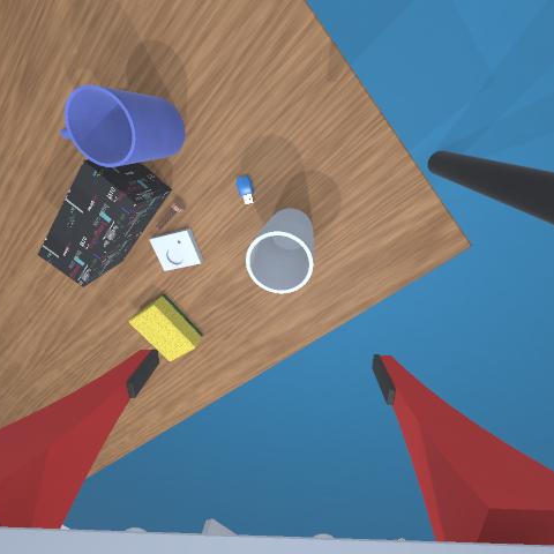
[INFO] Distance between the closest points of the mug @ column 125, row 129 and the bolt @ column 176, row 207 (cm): 5.2 cm
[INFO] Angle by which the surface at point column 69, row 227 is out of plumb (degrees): 90 deg
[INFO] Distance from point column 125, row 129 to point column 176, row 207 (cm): 10.2 cm
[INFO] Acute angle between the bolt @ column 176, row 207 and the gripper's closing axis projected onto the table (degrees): 43 deg
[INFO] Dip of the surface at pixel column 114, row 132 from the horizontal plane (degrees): 90 deg
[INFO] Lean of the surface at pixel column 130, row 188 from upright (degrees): 0 deg
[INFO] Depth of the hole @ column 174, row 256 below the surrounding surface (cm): 0.4 cm
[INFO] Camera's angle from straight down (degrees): 29 deg
